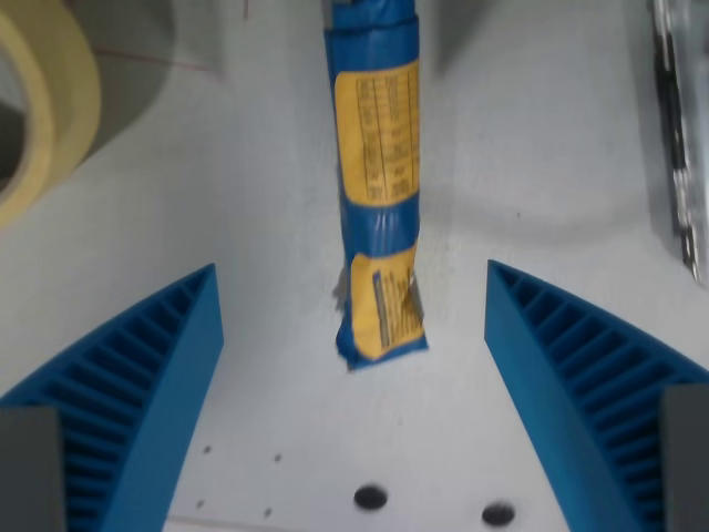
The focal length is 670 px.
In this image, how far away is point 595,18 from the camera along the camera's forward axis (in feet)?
0.851

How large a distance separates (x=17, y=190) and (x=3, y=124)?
60mm

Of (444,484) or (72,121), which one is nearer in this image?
(72,121)

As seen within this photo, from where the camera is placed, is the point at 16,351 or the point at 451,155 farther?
the point at 16,351

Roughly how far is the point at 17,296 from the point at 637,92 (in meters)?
0.282

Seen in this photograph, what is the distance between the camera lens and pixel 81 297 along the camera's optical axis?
0.308 metres

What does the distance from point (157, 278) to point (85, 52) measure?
10.0 cm

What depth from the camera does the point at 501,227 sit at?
295 millimetres

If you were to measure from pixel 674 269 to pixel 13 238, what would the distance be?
0.961 ft

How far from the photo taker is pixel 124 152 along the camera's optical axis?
0.921ft

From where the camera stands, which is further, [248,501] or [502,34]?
[248,501]

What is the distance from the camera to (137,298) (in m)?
0.309

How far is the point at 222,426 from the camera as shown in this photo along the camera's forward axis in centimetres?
33.8

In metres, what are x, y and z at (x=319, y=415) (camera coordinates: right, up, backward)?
(-0.019, -0.071, -0.336)

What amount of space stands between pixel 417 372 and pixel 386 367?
16mm

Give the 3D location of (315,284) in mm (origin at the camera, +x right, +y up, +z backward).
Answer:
(-20, -5, -306)

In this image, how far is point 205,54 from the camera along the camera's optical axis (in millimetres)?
264

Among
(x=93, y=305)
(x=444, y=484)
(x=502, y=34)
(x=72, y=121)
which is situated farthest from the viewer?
(x=444, y=484)

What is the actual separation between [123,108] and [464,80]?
0.138 meters

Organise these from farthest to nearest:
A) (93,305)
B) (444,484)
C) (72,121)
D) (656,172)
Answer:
(444,484)
(93,305)
(656,172)
(72,121)

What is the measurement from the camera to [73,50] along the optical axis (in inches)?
9.67

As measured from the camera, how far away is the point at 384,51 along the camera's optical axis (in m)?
0.230

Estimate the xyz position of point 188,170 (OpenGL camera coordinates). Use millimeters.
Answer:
(-71, 43, -284)
